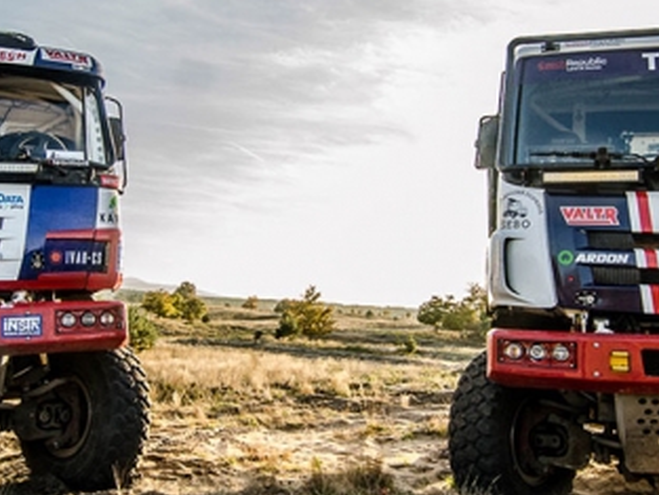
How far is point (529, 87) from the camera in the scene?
20.0 ft

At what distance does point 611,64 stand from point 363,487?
3565mm

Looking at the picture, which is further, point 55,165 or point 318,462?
point 318,462

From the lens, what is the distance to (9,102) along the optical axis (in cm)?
701

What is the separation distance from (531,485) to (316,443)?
13.3 ft

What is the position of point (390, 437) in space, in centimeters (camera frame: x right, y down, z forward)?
(68, 211, 999)

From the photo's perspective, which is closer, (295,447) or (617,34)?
(617,34)

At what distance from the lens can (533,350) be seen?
207 inches

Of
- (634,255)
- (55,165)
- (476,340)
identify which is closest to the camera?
(634,255)

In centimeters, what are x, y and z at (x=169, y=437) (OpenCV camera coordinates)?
(-171, 202, 957)

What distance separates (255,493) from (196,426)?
12.8 ft

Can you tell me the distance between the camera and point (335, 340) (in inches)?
1391

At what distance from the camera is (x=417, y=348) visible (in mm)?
30698

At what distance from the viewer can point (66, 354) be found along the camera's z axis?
6934 mm

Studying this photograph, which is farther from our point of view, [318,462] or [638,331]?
[318,462]

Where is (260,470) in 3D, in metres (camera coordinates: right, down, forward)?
(-0.59, 1.91, 7.67)

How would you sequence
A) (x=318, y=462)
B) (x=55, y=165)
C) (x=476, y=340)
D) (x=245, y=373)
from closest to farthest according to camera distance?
(x=55, y=165) < (x=318, y=462) < (x=245, y=373) < (x=476, y=340)

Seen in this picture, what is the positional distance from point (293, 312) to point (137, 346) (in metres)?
13.6

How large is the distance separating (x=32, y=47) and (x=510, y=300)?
13.5 feet

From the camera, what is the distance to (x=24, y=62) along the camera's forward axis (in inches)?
270

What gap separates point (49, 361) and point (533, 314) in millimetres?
3649

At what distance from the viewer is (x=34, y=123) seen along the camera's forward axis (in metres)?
7.05

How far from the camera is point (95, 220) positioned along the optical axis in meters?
6.66
